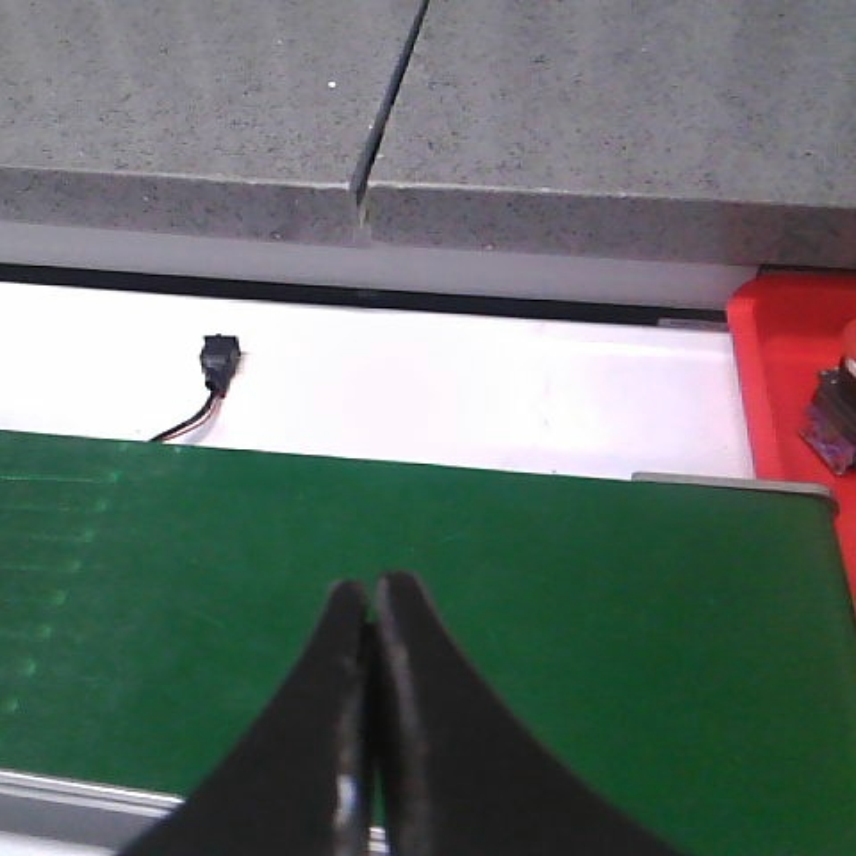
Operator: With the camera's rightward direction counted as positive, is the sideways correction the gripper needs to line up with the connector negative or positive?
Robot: negative
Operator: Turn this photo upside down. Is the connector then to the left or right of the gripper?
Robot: right
